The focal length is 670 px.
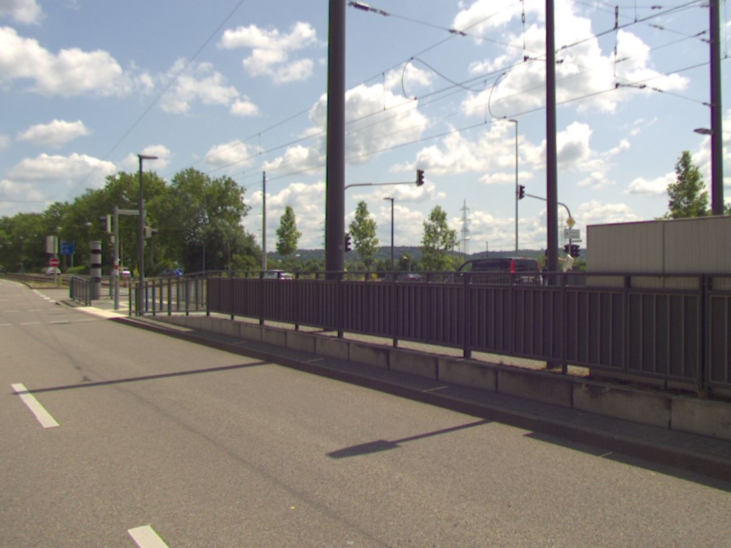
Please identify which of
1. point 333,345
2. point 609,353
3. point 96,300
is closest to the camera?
point 609,353

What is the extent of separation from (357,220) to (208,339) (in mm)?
53451

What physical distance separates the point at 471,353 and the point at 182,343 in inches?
325

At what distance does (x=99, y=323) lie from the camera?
64.7 feet

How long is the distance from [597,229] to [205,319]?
10.4m

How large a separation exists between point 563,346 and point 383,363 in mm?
2928

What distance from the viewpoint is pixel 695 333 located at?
5.07 m

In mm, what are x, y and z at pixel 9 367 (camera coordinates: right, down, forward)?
(-5508, 1416, 10850)

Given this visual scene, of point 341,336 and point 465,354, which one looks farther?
point 341,336

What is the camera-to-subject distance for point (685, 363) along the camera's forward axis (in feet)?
16.8

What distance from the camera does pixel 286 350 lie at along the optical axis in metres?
10.8

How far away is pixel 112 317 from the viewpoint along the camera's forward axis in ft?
71.3

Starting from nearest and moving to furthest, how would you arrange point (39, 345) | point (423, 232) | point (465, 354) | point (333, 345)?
1. point (465, 354)
2. point (333, 345)
3. point (39, 345)
4. point (423, 232)

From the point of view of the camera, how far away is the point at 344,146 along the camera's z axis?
10.9 meters

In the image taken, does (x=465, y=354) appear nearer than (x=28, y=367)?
Yes

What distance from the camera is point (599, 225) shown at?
5971 mm

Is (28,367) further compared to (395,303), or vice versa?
(28,367)

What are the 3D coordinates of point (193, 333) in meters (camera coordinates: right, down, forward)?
(-3.61, 1.22, 14.43)

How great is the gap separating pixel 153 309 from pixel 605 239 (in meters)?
14.5

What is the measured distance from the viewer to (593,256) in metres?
5.95

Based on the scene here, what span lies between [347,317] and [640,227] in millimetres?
4947

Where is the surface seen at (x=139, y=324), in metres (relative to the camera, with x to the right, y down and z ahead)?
(-5.74, 1.24, 17.52)

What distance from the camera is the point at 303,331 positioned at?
1152 centimetres
